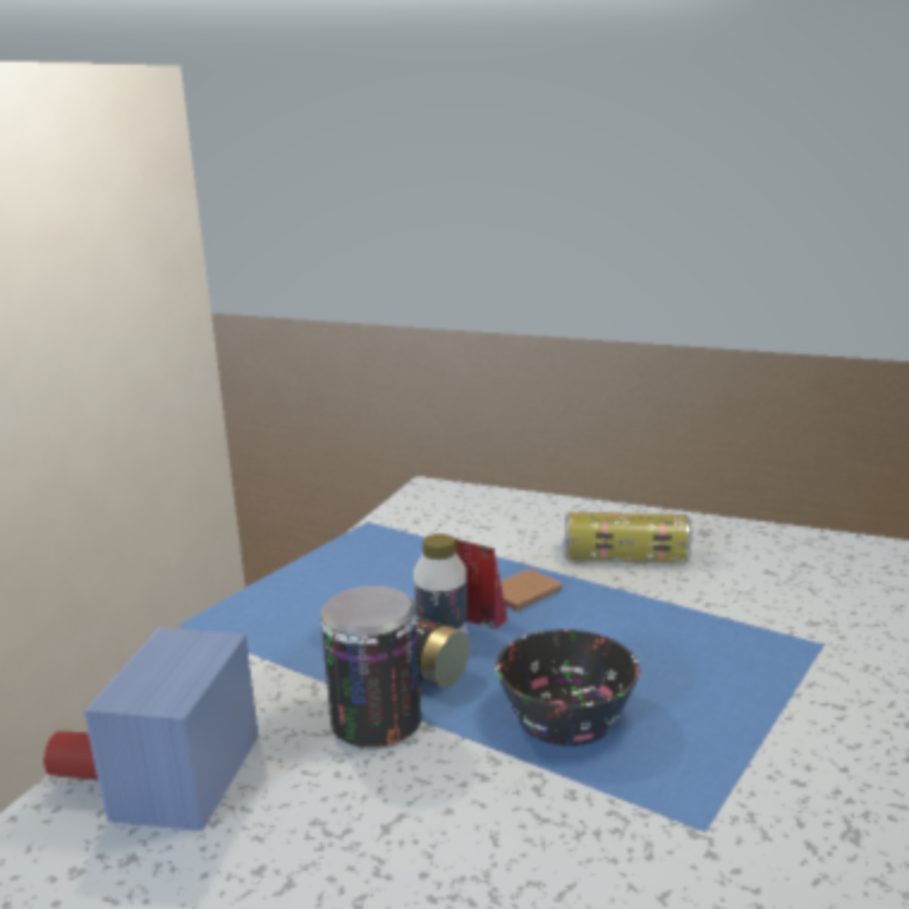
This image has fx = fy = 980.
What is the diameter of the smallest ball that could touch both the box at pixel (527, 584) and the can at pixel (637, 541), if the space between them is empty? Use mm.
44
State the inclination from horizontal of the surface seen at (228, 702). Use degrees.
90
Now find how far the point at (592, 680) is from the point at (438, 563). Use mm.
171
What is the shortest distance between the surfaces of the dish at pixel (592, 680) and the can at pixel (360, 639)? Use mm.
61
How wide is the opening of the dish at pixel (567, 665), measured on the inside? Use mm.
109
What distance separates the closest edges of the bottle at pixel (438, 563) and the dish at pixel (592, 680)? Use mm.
91
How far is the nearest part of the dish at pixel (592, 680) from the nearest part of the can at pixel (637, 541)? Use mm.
216
